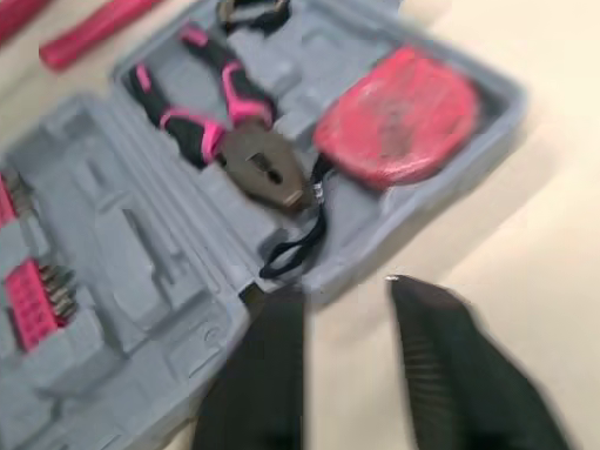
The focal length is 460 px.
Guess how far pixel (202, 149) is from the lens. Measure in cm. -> approximately 22.2 centimetres
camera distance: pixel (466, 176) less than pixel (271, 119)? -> yes
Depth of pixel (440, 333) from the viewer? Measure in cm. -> approximately 7.2 centimetres
